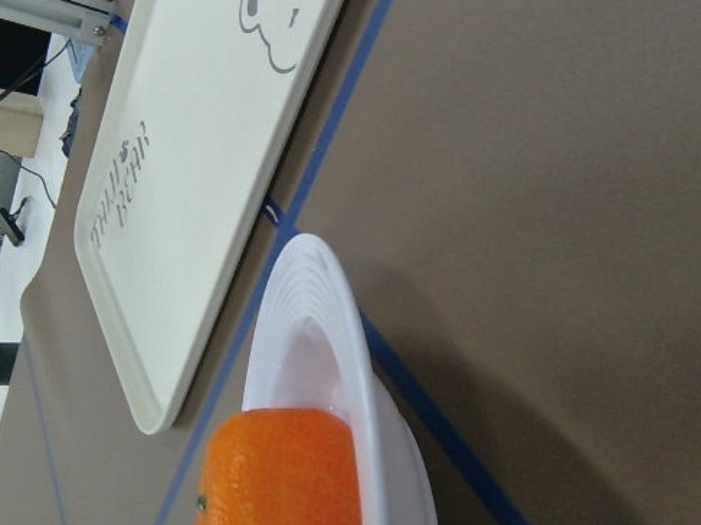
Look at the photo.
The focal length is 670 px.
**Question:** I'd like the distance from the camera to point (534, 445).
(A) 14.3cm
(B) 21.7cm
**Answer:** B

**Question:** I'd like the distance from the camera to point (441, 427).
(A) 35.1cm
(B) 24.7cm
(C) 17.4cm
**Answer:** B

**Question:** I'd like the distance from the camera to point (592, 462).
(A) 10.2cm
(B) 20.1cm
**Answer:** B

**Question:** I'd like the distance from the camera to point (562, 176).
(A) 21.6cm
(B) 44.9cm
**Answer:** A

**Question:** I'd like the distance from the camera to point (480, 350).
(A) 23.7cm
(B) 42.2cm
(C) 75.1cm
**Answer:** A

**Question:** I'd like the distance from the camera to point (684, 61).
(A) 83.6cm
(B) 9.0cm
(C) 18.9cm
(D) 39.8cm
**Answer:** C

